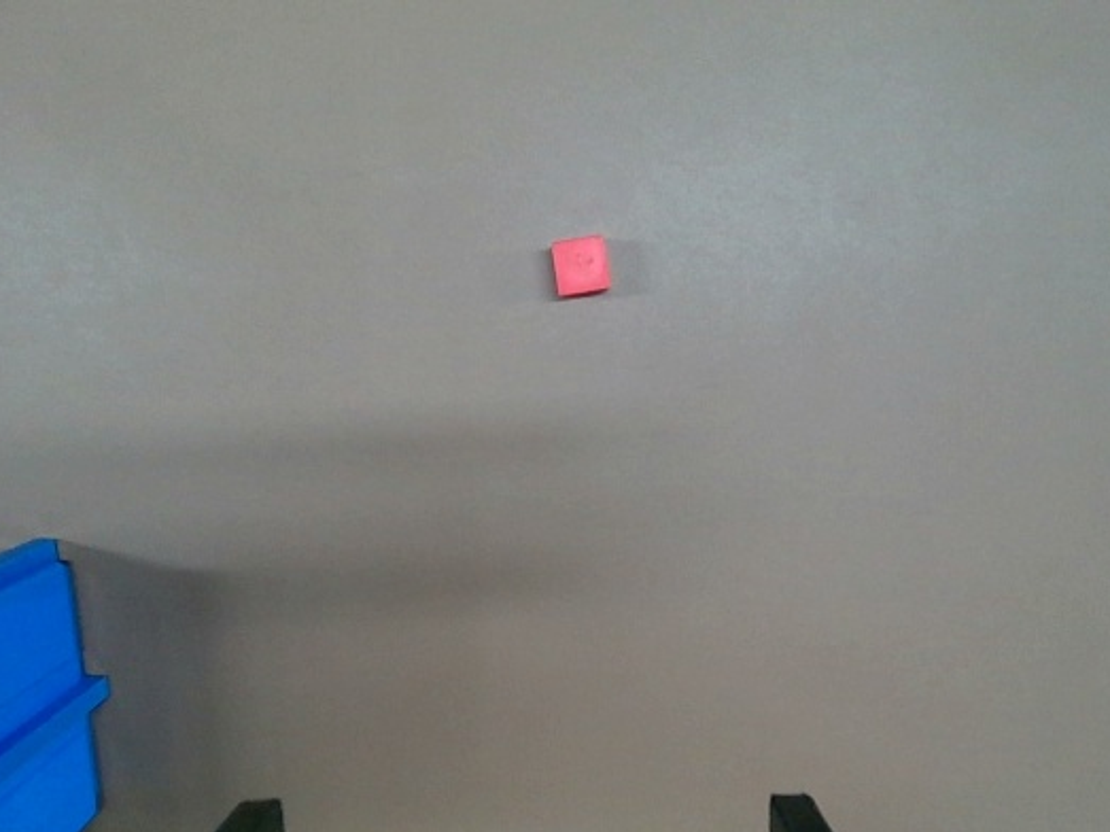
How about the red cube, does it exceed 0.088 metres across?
no
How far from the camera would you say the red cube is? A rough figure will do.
0.54 metres
